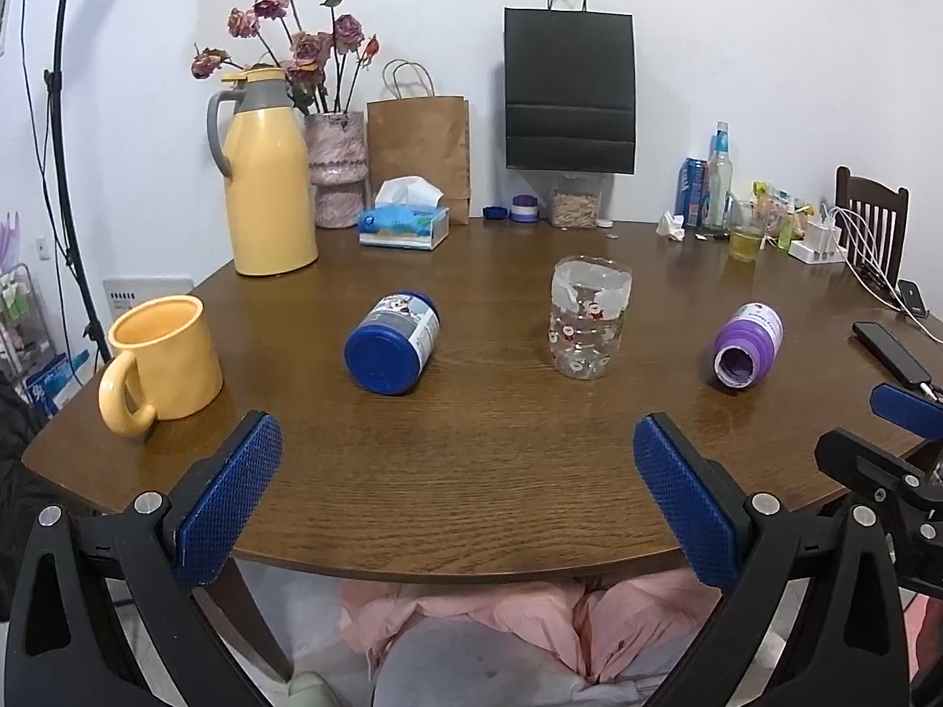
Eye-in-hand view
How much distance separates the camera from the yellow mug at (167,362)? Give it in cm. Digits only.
26.5
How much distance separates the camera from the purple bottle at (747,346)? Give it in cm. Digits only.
28.8
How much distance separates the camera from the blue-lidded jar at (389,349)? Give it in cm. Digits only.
30.9
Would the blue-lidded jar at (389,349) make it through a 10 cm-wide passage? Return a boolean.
true
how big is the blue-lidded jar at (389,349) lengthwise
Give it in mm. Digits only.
94
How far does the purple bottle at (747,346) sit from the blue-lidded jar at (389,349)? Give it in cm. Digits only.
29.7
